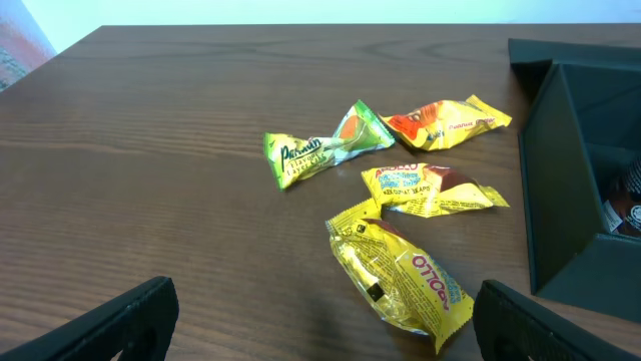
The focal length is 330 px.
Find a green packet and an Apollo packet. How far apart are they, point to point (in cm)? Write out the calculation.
Green packet: pixel (298, 156), depth ≈ 29.3 cm
Apollo packet: pixel (424, 190), depth ≈ 26.5 cm
Difference in the image plane ≈ 10.8 cm
Depth difference = 29.3 − 26.5 = 2.8 cm
Straight-line distance = √(difference in the image plane² + depth difference²) = √(10.8² + 2.8²) = 11.2 cm
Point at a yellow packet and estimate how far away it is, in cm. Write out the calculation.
Position in the image: (417, 297)
Edge pixels: (334, 217), (453, 333)
Size in pixels = √((453 − 334)² + (333 − 217)²) = 166 px
True size ≈ 10.5 cm
Depth = focal length × true size / size in pixels = 330 × 10.5 / 166 = 20.9 cm
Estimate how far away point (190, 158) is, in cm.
34.3
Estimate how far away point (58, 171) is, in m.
0.342
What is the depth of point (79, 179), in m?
0.331
